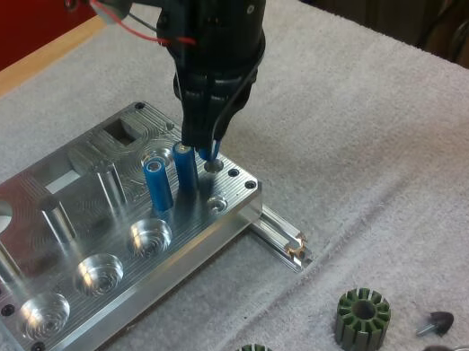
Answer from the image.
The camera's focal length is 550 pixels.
The width across the blue cylinder at (154, 168) works out to eighteen millimetres.
